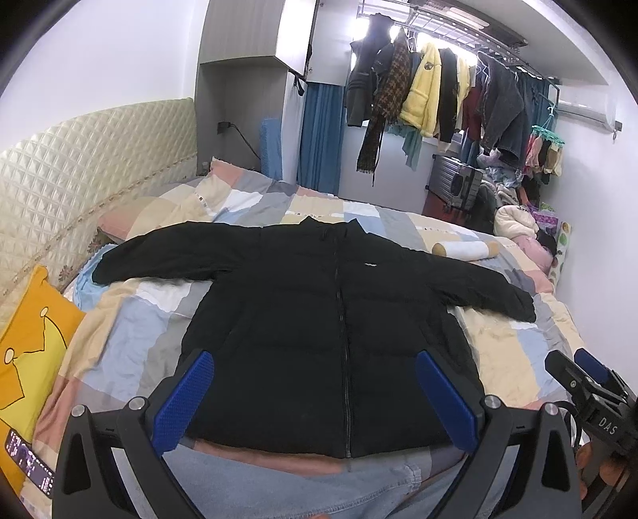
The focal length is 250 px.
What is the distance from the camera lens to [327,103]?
1.865 m

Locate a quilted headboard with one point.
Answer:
[80, 160]

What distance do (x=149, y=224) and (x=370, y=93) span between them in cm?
168.5

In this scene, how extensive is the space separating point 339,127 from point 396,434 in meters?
2.399

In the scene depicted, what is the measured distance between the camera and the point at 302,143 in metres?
2.127

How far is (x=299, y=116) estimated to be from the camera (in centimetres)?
176.7

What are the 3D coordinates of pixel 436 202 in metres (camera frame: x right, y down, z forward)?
(1.191, -0.748, 2.135)

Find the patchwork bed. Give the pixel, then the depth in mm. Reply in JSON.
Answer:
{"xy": [132, 331], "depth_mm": 420}

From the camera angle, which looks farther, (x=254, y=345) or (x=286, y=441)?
(x=254, y=345)

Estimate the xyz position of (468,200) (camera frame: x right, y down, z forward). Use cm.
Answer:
(136.6, -69.7, 180.3)

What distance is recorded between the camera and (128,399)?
1.017ft

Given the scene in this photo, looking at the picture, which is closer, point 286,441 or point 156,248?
point 286,441

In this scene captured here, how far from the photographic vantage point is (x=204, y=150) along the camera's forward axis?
1276mm

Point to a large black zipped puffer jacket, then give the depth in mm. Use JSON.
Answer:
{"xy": [319, 311], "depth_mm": 500}

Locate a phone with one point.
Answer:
(30, 463)

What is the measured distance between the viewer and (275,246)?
68.1 cm

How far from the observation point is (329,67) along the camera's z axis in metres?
1.608

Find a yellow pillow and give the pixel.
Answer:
(28,347)

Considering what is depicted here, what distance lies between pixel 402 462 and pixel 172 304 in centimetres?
56.8

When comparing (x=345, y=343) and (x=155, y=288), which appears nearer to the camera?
(x=345, y=343)

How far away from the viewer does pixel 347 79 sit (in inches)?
65.96

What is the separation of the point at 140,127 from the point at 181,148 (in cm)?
32.9
